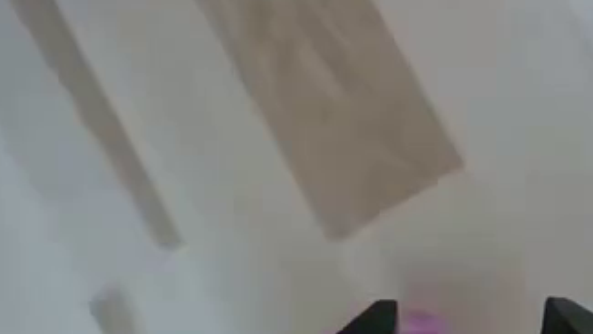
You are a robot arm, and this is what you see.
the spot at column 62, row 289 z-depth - 21.7 centimetres
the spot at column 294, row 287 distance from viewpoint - 17.9 centimetres
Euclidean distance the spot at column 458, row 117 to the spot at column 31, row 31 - 15.0 centimetres
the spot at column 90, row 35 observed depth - 21.4 centimetres
